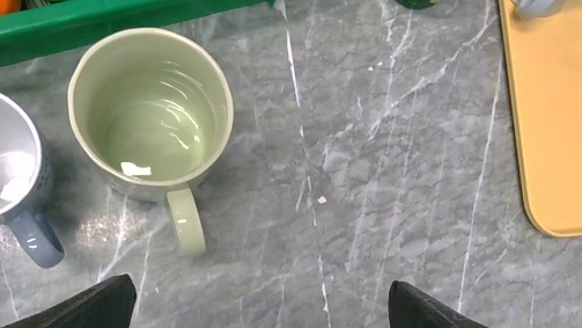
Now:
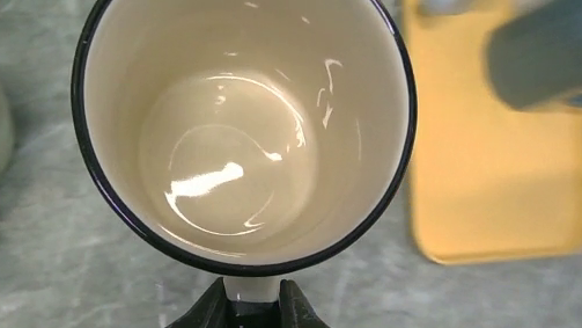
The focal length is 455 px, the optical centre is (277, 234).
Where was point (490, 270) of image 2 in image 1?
out of view
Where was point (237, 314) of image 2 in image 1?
on the gripper
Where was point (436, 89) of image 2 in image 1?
[537, 83]
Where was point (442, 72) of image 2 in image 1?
[541, 67]
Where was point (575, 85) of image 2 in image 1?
out of view
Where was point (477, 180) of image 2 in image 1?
out of view
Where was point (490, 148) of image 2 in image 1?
out of view
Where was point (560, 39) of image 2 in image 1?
out of view
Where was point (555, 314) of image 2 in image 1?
out of view
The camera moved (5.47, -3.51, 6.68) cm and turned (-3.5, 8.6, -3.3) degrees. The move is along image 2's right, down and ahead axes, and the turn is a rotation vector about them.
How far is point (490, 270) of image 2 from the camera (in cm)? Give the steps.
Same point in image 1: out of view, so can't triangulate
Depth by eye ≈ 40.6 cm
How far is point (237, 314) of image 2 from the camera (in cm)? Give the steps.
Same point in image 1: it moves with the camera, so can't triangulate
Depth by eye ≈ 10.9 cm
